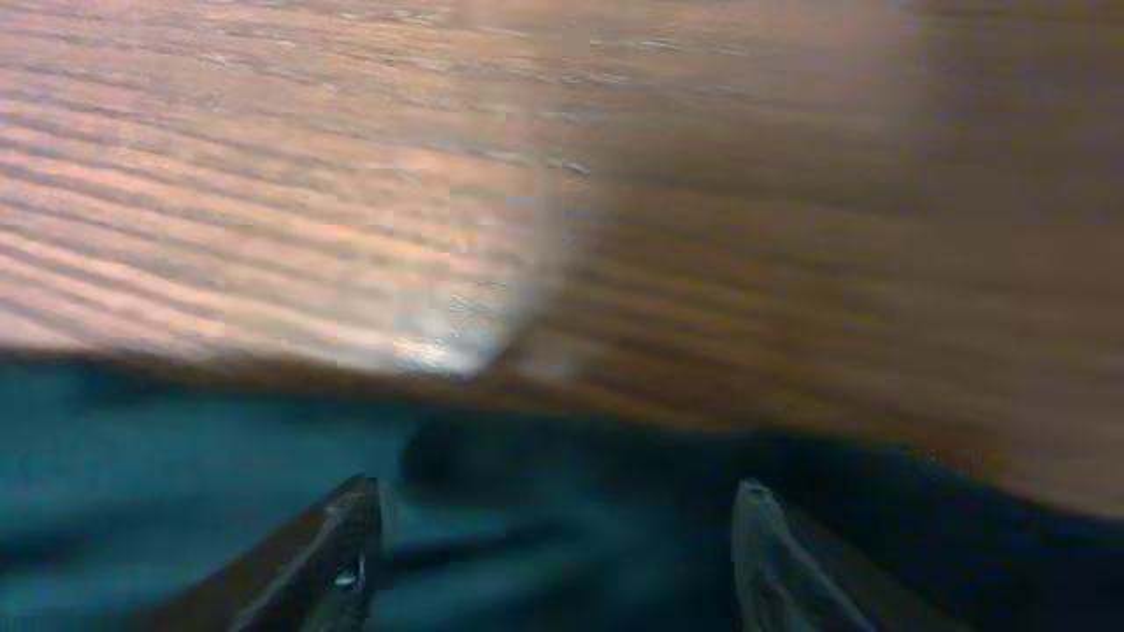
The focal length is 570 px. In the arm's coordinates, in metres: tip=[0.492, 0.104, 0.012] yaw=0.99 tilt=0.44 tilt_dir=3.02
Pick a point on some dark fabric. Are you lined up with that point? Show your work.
Dark fabric: at (559, 525)
Where the gripper would land: (575, 485)
Gap right in the image: about -0.004 m
Gap up in the image: about -0.009 m
Image right, in the arm's axes = (cos(yaw), sin(yaw)) = (cos(0.99), sin(0.99)) = (0.549, 0.836)
Image up, in the arm's axes = (-sin(yaw), cos(yaw)) = (-0.836, 0.549)
Move = gap right * image right + gap up * image up = -0.004 * (0.549, 0.836) + (-0.009) * (-0.836, 0.549) = (0.005, -0.008) m
Goal = tip + move = (0.492, 0.104) + (0.005, -0.008) = (0.497, 0.096) m
Length of the move = sqrt(0.005^2 + (-0.008)^2) = 0.009 m
Lined up (within 0.02 m)? 0.009 < 0.02, so yes
